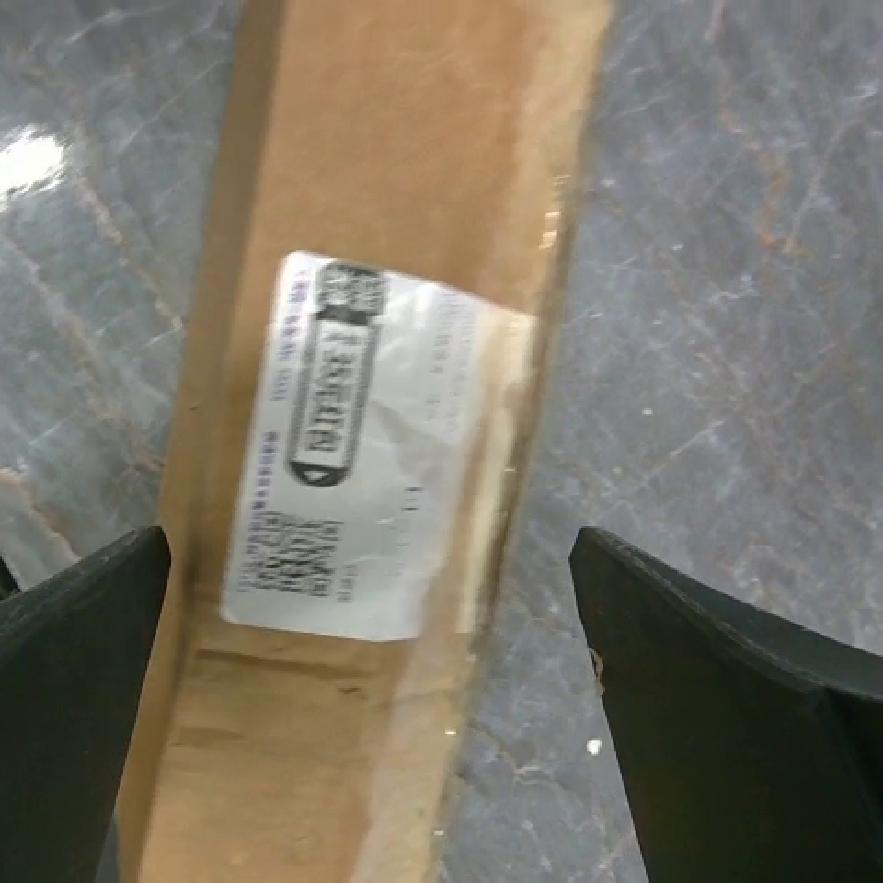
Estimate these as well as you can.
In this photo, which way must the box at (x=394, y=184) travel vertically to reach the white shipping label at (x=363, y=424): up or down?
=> down
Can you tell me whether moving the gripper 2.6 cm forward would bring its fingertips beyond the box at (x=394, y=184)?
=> No
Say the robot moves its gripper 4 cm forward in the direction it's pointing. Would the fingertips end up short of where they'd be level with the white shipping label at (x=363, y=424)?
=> No
